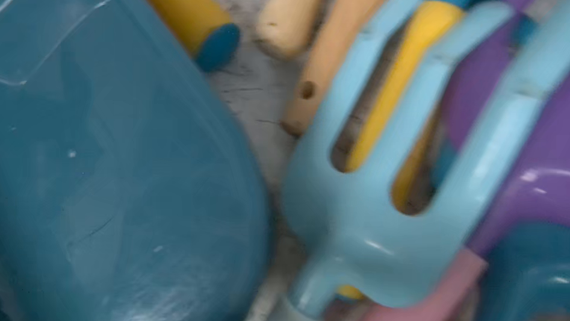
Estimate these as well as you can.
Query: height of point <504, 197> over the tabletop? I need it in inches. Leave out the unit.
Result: 1.5
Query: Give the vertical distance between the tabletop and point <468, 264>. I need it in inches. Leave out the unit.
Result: 1.1
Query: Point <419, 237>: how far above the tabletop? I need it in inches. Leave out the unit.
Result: 1.5
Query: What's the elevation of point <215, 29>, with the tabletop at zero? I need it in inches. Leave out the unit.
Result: 1.0
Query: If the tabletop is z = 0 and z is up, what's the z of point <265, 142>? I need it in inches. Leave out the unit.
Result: 0.0
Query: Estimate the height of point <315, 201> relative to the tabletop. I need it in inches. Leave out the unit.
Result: 1.1
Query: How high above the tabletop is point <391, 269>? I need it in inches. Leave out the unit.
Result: 1.4
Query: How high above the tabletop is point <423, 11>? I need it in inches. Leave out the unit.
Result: 1.3
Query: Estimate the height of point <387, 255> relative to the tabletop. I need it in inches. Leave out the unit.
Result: 1.4
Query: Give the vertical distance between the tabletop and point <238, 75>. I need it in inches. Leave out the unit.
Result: 0.0
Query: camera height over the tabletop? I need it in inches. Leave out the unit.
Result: 6.8
